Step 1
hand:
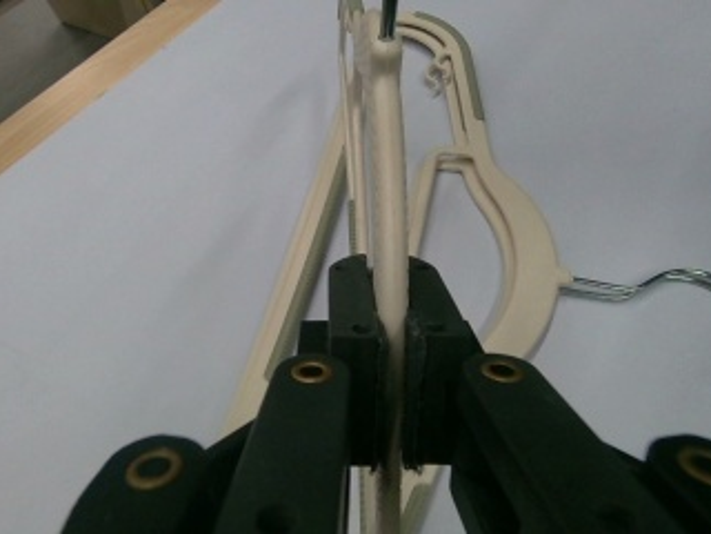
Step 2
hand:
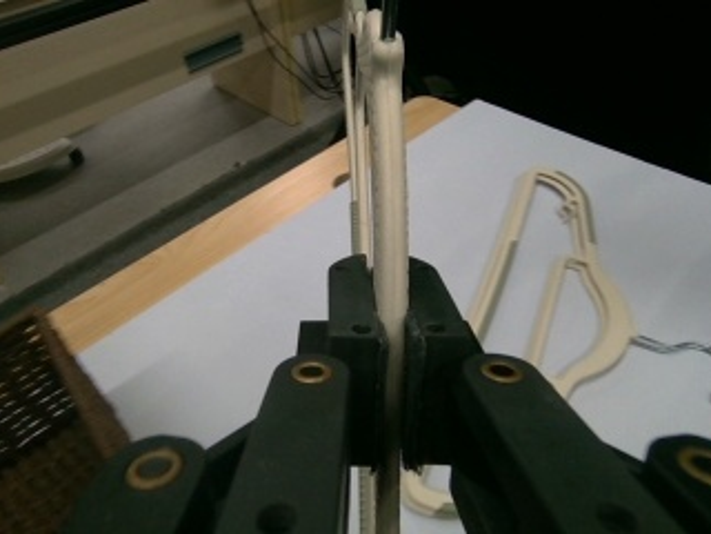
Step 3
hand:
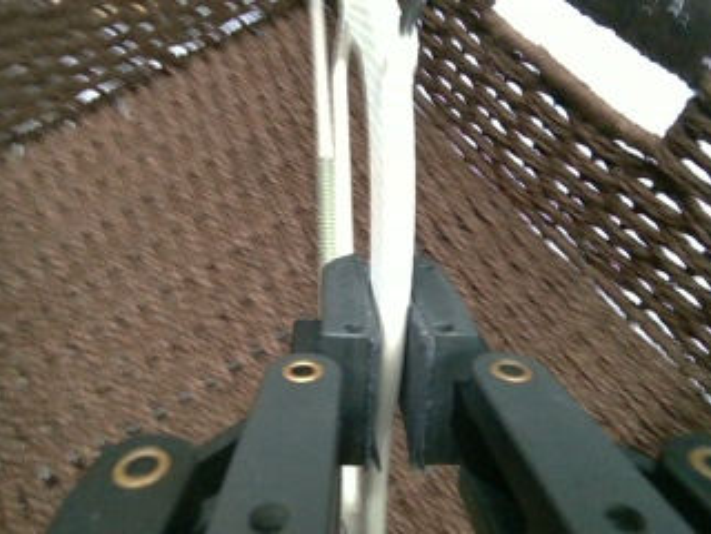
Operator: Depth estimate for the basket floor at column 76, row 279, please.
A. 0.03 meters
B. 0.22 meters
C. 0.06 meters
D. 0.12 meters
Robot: B.
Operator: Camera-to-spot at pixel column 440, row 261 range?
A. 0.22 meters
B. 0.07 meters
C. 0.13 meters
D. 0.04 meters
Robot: A.
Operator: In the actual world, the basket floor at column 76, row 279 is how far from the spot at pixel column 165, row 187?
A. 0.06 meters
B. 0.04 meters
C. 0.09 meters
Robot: A.
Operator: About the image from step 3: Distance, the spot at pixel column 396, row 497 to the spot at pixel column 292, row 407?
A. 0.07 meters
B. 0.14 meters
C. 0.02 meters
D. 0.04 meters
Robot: B.
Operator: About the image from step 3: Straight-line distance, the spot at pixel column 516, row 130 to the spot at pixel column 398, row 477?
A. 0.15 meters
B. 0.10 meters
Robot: A.
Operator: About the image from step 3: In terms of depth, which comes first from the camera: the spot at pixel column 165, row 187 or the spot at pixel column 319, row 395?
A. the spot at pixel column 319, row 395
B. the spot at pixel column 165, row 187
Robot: A.
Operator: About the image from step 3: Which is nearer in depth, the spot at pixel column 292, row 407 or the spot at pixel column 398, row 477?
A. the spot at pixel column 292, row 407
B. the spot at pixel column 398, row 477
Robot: A.
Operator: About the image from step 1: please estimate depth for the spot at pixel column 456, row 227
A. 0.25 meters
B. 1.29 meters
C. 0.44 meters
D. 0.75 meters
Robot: A.
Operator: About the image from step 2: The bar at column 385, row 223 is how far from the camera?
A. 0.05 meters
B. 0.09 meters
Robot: B.
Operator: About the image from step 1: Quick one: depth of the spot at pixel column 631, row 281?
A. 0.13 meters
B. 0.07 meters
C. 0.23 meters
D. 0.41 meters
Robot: C.
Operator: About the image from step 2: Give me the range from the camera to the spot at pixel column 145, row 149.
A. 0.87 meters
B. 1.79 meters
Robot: B.
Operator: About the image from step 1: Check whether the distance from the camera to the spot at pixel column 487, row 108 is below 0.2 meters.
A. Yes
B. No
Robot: B.
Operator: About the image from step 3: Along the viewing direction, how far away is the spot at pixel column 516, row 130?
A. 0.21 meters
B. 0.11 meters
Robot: A.
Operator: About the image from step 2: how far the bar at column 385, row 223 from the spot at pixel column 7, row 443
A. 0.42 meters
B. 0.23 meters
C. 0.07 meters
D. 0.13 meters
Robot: A.
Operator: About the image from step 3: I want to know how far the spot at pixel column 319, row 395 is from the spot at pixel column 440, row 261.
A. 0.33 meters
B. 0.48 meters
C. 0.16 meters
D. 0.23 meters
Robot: C.
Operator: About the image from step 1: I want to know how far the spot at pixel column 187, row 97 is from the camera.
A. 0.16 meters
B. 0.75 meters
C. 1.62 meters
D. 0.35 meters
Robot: D.
